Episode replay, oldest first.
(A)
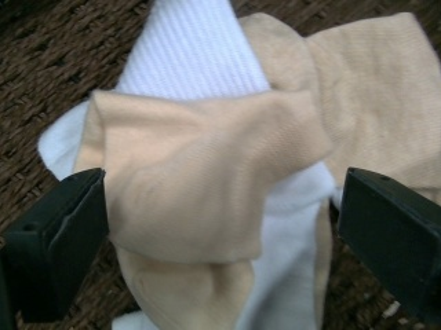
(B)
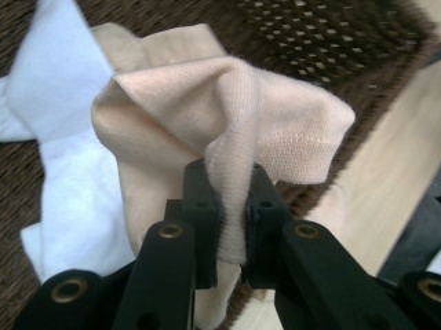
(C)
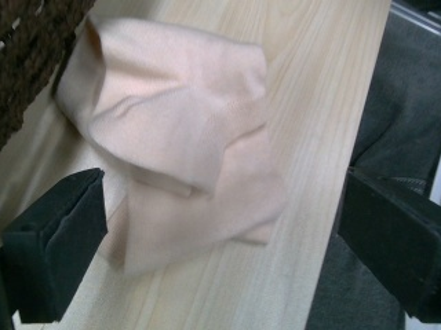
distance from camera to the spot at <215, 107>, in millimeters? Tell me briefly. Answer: Around 157 mm.
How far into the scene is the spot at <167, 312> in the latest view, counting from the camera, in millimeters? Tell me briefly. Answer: 143 mm from the camera.
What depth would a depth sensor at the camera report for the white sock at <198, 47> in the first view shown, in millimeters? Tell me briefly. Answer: Roughly 120 mm.
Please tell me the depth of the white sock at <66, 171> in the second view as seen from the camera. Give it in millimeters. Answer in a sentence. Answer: It's 197 mm away.
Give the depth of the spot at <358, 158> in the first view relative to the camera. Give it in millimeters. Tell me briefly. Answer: Around 151 mm.
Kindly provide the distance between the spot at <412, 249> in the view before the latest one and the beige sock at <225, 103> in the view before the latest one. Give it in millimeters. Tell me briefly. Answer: Around 445 mm.
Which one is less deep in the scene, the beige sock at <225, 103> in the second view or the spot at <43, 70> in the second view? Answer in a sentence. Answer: It's the beige sock at <225, 103> in the second view.
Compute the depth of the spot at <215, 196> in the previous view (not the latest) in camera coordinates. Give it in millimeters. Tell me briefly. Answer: About 88 mm from the camera.
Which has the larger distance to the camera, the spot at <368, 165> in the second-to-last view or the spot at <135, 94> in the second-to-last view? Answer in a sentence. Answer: The spot at <368, 165> in the second-to-last view is further away.
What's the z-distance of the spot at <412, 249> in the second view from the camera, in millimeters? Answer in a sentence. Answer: The spot at <412, 249> in the second view sits about 428 mm away.
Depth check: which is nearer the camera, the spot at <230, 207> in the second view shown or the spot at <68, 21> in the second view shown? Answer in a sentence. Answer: The spot at <230, 207> in the second view shown is the nearer one.
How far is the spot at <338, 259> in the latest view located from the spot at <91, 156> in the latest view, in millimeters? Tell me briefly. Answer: Roughly 206 mm in a straight line.
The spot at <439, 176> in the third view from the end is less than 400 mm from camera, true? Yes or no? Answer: yes
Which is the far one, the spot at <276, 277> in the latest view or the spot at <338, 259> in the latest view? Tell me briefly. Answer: The spot at <338, 259> in the latest view, by depth.
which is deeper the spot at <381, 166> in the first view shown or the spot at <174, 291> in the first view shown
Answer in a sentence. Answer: The spot at <381, 166> in the first view shown is the farther one.
